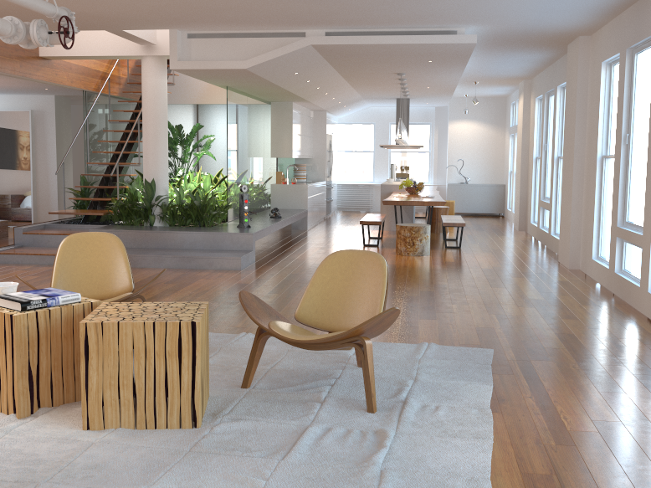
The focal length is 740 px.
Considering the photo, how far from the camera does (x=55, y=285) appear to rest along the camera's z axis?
5038 mm

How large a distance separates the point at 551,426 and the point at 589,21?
536cm

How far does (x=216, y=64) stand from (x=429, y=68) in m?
3.26

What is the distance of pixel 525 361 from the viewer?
476 centimetres

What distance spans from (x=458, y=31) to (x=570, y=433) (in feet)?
18.3

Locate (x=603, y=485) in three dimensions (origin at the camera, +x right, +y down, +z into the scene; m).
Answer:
(1.10, 0.96, 2.94)

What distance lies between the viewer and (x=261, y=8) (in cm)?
714

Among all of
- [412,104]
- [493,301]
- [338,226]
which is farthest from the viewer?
[412,104]

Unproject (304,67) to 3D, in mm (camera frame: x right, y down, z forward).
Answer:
(-262, -2254, 9459)

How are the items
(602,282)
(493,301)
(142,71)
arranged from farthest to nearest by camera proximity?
(142,71) > (602,282) > (493,301)

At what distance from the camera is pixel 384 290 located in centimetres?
419

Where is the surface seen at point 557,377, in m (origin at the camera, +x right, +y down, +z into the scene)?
(1.38, 0.79, 4.42)

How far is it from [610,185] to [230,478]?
605cm

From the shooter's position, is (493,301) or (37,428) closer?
(37,428)

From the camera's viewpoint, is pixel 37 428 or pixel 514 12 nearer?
pixel 37 428

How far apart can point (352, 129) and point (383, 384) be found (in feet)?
47.4

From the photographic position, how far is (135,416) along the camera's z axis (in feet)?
11.5

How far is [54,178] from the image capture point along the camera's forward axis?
13.3 m

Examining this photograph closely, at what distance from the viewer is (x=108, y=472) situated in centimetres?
302

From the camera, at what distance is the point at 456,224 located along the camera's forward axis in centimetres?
1057

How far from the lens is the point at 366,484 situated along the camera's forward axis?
2.92m

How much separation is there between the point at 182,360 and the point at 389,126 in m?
15.1

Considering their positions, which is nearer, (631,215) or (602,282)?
(631,215)
